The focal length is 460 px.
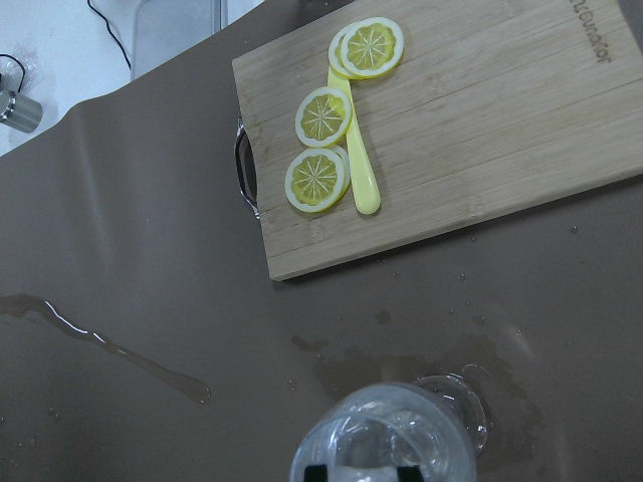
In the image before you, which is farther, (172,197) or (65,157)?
(65,157)

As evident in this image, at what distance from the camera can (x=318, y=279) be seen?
0.42m

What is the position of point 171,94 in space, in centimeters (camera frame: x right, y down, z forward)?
(-17.3, -16.6, 53.2)

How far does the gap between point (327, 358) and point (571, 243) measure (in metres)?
0.21

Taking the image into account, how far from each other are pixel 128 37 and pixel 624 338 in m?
0.77

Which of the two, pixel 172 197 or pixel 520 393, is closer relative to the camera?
pixel 520 393

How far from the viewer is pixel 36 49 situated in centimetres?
82.8

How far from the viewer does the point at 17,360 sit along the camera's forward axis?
54.7 centimetres

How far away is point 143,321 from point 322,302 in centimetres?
20.3

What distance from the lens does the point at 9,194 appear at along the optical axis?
2.009 feet

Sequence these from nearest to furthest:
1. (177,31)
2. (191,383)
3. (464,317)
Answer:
(464,317) → (191,383) → (177,31)

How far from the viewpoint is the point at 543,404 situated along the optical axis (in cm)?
33.3

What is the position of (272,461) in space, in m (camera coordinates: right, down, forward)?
(-0.043, 0.193, 0.403)

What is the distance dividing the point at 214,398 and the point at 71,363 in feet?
0.63

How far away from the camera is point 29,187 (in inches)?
23.56

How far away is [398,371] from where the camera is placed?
0.38 meters

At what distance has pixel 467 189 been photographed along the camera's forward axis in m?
0.37

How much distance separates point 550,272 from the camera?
348 mm

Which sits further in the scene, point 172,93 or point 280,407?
point 172,93

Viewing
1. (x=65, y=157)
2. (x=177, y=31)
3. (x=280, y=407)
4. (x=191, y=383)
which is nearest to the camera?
(x=280, y=407)

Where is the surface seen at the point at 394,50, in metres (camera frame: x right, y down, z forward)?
(0.063, -0.165, 0.406)

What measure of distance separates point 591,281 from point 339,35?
11.75 inches

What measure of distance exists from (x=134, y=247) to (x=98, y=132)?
6.34 inches
